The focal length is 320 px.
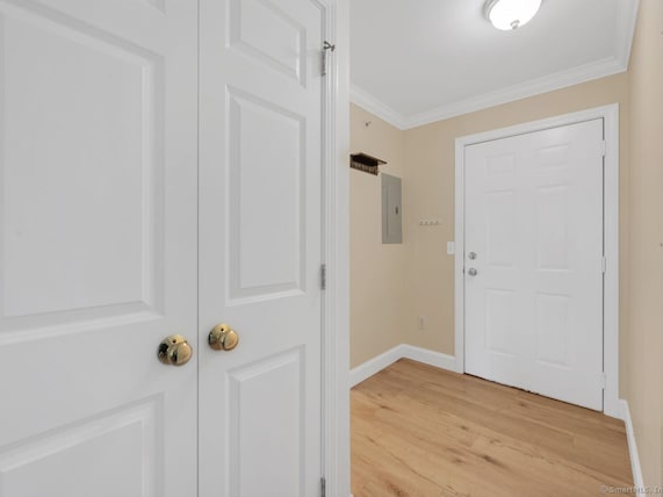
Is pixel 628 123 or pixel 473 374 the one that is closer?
pixel 628 123

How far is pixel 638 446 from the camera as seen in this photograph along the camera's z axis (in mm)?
1594

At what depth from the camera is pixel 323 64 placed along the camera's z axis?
1162 mm

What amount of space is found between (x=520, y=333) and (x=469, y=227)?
3.08ft

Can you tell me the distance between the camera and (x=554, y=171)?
2.40 metres

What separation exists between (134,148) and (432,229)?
2.70m

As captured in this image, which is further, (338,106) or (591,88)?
(591,88)

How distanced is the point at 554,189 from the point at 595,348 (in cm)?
115

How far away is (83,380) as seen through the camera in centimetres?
64

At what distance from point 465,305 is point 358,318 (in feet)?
3.17

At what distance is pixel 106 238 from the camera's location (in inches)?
26.7

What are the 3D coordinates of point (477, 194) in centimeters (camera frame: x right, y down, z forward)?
(124, -46, 275)

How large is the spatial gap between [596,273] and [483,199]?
36.8 inches

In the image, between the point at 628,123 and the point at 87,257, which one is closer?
the point at 87,257

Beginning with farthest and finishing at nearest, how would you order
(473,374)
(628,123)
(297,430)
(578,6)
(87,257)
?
(473,374)
(628,123)
(578,6)
(297,430)
(87,257)

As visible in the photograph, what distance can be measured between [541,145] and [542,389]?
1845mm

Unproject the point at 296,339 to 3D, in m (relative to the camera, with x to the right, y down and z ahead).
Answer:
(-0.12, 0.31, 1.09)

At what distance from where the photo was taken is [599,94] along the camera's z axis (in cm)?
223

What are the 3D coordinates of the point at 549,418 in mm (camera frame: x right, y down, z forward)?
(1449, 1132, 2160)

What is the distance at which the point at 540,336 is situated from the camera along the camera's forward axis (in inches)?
97.1

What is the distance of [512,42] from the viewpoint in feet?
6.51

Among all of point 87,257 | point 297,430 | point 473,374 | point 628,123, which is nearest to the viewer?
point 87,257

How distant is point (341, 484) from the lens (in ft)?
4.09
